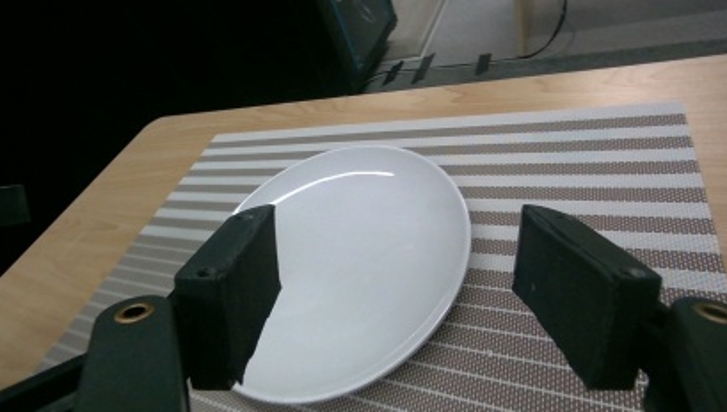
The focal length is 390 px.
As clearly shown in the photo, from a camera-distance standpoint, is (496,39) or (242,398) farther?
(496,39)

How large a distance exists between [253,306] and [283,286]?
0.657 feet

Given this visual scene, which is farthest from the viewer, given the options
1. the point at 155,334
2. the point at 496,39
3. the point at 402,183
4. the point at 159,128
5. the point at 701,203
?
the point at 496,39

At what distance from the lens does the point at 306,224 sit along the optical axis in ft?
1.01

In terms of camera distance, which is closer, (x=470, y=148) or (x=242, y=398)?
(x=242, y=398)

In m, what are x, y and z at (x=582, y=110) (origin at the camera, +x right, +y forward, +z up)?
(0.162, 0.284, 0.070)

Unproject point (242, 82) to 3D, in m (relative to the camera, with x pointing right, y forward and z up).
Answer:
(-0.428, 1.366, 0.438)

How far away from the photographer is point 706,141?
0.765ft

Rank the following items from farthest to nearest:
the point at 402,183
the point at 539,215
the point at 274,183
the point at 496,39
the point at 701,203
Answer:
the point at 496,39
the point at 274,183
the point at 402,183
the point at 701,203
the point at 539,215

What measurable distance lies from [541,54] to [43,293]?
153.8 centimetres

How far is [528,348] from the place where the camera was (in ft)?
0.64

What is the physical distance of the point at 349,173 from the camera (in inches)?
12.73

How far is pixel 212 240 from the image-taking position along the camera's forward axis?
81 millimetres

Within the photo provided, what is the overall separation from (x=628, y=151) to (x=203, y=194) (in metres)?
0.36

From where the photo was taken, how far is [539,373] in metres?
0.19

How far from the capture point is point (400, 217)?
0.922 ft

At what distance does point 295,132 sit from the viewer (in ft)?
1.33

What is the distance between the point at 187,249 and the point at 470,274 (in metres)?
0.24

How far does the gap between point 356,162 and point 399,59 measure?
1.56 meters

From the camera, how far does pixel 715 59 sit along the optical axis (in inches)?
10.59

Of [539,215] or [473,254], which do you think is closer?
[539,215]

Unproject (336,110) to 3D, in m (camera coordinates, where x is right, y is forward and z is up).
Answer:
(-0.028, 0.406, 0.100)

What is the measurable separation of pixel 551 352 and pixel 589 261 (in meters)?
0.14
